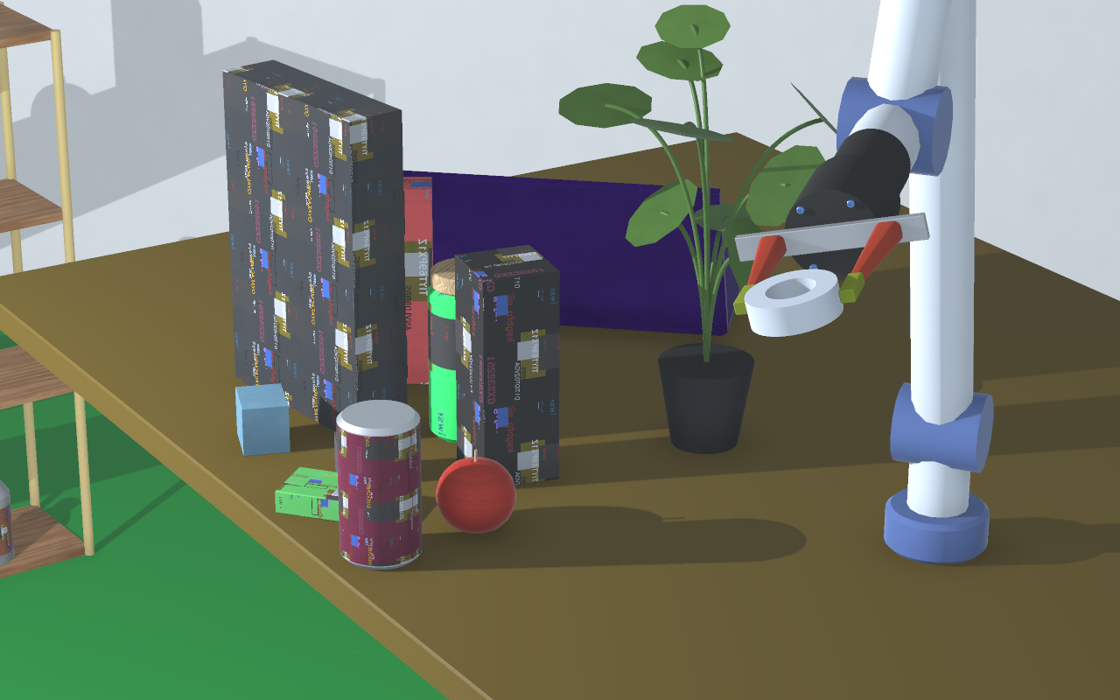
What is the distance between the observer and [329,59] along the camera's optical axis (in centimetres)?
476.9

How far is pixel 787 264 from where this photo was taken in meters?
2.878

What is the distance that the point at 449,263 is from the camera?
2433 millimetres

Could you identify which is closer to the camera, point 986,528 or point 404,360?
point 986,528

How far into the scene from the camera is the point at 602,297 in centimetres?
267.4

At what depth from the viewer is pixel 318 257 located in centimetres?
242.9

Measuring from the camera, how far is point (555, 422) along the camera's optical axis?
7.762 ft

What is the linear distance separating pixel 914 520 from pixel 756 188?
1.017 ft

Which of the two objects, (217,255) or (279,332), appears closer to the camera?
(279,332)

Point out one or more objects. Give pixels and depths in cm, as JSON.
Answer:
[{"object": "block", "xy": [262, 419], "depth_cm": 241.9}, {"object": "can", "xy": [379, 484], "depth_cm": 219.3}]

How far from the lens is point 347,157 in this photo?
2355 millimetres

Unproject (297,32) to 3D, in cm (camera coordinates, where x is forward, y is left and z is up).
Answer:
(476.1, 44.6, 53.8)

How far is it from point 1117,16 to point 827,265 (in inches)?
111.34

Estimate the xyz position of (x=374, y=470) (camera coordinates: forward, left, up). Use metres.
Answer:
(2.189, 0.144, -0.094)

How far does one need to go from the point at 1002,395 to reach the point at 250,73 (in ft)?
2.425

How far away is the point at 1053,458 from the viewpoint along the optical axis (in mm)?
2432

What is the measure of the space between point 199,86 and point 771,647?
290.9 cm

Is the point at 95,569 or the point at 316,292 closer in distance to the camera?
the point at 316,292
